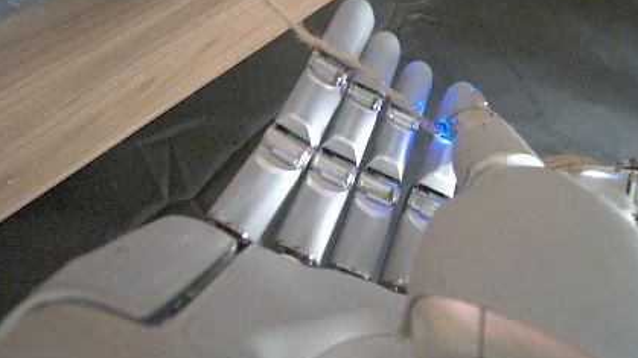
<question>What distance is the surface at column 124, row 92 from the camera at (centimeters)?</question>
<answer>38.9</answer>
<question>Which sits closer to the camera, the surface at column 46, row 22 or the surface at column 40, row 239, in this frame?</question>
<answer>surface at column 46, row 22</answer>
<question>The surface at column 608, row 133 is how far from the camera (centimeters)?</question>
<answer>51.5</answer>
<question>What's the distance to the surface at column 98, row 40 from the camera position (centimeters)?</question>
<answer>30.1</answer>
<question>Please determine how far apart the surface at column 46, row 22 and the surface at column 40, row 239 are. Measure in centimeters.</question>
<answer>33.8</answer>
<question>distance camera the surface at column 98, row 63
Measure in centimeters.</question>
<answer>32.5</answer>
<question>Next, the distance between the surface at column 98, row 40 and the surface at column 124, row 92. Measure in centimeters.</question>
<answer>9.3</answer>
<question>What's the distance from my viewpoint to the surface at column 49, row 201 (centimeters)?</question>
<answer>49.2</answer>
